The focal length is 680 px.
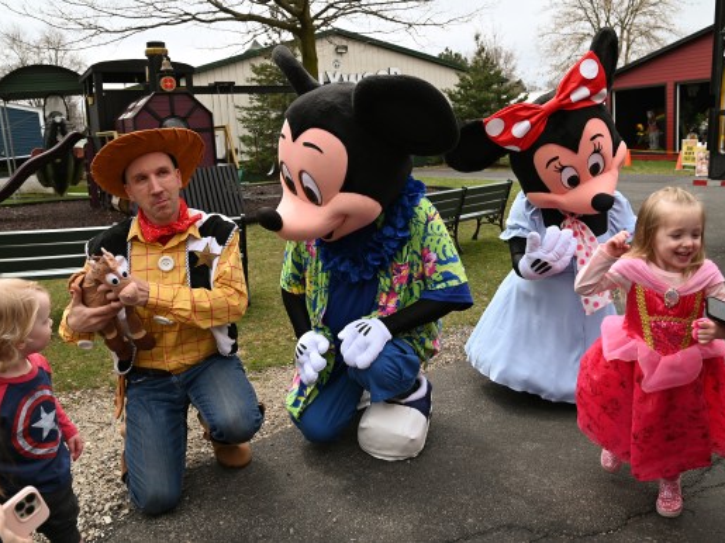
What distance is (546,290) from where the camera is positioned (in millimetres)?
3570

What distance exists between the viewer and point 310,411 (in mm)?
3218

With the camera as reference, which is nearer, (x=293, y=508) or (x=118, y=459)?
(x=293, y=508)

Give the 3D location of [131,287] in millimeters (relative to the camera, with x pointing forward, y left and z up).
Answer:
(2606, 878, -62)

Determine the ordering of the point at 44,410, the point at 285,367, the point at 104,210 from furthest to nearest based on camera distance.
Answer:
the point at 104,210
the point at 285,367
the point at 44,410

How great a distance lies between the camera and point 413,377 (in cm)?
311

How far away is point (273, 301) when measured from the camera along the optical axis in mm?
6175

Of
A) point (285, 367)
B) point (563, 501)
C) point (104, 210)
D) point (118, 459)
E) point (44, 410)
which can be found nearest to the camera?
point (44, 410)

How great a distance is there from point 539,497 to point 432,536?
51cm

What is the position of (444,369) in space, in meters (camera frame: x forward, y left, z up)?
(4.29, -0.52, -0.62)

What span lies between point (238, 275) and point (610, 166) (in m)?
1.93

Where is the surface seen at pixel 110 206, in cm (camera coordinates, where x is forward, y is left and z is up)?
(1412, 519, 135)

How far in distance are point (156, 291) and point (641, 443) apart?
77.0 inches

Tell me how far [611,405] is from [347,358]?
108cm

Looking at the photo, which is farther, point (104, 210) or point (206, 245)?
point (104, 210)

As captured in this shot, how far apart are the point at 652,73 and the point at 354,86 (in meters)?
23.2

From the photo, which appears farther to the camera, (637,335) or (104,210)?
(104,210)

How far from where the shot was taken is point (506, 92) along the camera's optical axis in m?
25.1

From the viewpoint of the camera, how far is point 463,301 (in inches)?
118

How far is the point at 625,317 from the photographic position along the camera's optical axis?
2.60 m

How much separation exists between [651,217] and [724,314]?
1.68 ft

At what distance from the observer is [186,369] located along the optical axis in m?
3.04

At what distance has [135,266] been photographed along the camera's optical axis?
2.97 metres
